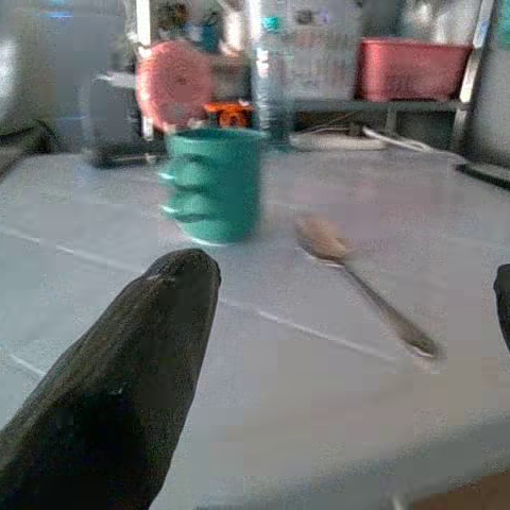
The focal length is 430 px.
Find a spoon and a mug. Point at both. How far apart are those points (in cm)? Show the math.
Spoon: at (319, 239), depth ≈ 37.5 cm
Mug: at (210, 174), depth ≈ 34.9 cm
Offset in the image plane ≈ 10.3 cm
Depth offset = 37.5 - 34.9 = 2.6 cm
Total distance = √(offset in the image plane² + depth offset²) = √(10.3² + 2.6²) = 10.6 cm
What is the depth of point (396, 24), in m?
1.120
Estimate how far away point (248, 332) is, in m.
0.269
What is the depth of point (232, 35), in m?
0.912
